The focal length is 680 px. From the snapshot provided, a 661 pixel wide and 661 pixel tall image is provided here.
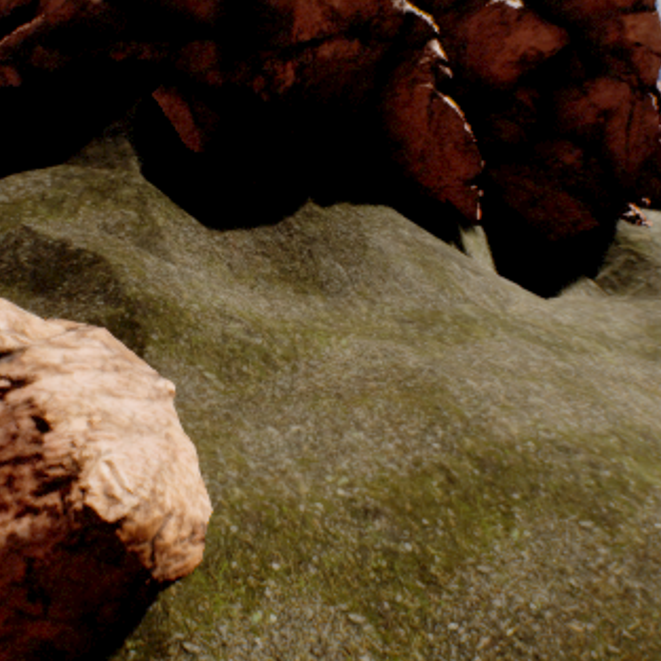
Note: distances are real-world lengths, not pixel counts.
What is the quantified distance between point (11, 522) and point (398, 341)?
19.8 ft

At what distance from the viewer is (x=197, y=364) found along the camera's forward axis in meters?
8.32

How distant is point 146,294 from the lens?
873 cm

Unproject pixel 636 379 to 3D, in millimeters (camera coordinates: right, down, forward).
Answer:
(5110, 715, 12268)

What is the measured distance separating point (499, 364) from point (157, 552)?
6.26m

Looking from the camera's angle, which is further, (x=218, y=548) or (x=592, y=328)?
(x=592, y=328)

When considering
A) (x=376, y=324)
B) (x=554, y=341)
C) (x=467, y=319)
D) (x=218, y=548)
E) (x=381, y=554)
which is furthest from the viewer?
(x=554, y=341)

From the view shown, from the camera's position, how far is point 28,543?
5.37m

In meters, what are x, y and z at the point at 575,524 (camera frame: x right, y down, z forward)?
(2.54, 1.98, 7.83)

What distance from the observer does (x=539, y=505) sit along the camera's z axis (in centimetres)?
791

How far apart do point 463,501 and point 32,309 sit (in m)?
5.69

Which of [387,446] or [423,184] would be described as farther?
[423,184]

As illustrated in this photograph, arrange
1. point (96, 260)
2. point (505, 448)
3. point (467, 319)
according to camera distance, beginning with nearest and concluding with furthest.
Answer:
1. point (505, 448)
2. point (96, 260)
3. point (467, 319)

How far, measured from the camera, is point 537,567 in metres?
7.28

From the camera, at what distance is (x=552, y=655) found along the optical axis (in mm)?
6594

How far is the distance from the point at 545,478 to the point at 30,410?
565 cm

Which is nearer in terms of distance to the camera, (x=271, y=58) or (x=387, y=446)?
(x=387, y=446)

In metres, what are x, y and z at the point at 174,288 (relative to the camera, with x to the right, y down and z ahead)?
(-2.16, -0.61, 9.11)

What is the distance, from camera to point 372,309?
11.0 metres

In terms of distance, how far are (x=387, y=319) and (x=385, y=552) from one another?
454 cm

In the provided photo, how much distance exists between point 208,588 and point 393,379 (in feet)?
13.0

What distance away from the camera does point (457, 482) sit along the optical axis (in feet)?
25.6

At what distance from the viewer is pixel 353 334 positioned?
1003 cm
